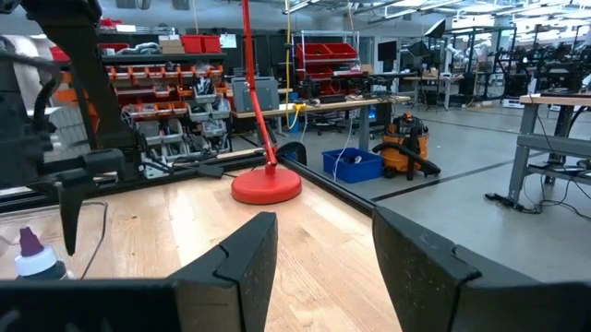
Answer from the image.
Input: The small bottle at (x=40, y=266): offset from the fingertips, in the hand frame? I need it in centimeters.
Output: Left 23.9cm, down 11.8cm and forward 11.6cm.
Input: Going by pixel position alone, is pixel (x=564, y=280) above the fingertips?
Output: No.
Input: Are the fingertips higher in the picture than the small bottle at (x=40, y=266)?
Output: Yes.
